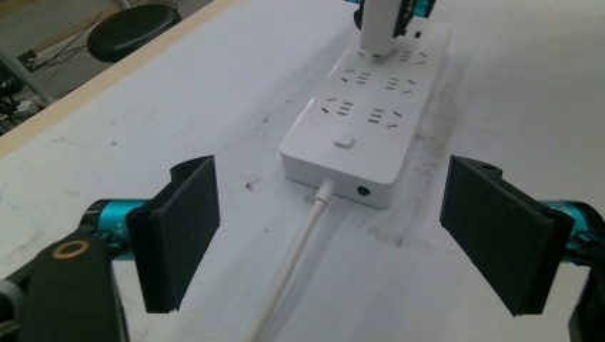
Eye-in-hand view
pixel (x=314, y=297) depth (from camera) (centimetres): 19
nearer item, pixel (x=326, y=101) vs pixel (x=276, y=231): pixel (x=276, y=231)
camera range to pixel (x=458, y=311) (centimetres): 17
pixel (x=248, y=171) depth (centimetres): 26
